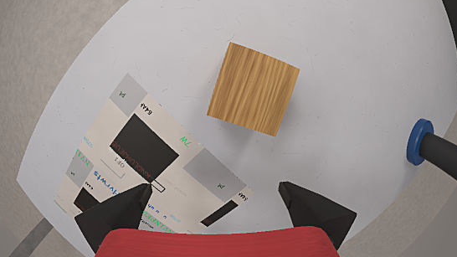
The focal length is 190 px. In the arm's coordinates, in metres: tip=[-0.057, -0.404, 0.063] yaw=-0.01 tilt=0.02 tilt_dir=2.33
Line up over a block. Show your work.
Block: at (252, 89)
Where the gripper would land: (215, 150)
Error right in the image ≈ 0.027 m
Error up in the image ≈ 0.071 m
Image right, in the arm's axes = (cos(yaw), sin(yaw)) = (cos(-0.01), sin(-0.01)) = (1.000, -0.010)
Image up, in the arm's axes = (-sin(yaw), cos(yaw)) = (0.010, 1.000)
Move = error right × image right + error up × image up = 0.027 × (1.000, -0.010) + 0.071 × (0.010, 1.000) = (0.028, 0.071) m
New position = tip + move = (-0.057, -0.404) + (0.028, 0.071) = (-0.029, -0.333) m
Length of the move = √(0.028² + 0.071²) = 0.076 m
Lined up before moving (within 0.02 m)? 0.076 ≥ 0.02, so no
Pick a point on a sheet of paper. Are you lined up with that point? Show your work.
Sheet of paper: at (154, 156)
Where the gripper would land: (215, 150)
Error right in the image ≈ -0.073 m
Error up in the image ≈ -0.009 m
Image right, in the arm's axes = (cos(yaw), sin(yaw)) = (cos(-0.01), sin(-0.01)) = (1.000, -0.010)
Image up, in the arm's axes = (-sin(yaw), cos(yaw)) = (0.010, 1.000)
Move = error right × image right + error up × image up = -0.073 × (1.000, -0.010) + (-0.009) × (0.010, 1.000) = (-0.073, -0.008) m
New position = tip + move = (-0.057, -0.404) + (-0.073, -0.008) = (-0.130, -0.412) m
Length of the move = √((-0.073)² + (-0.008)²) = 0.073 m
Lined up (within 0.02 m)? 0.073 ≥ 0.02, so no
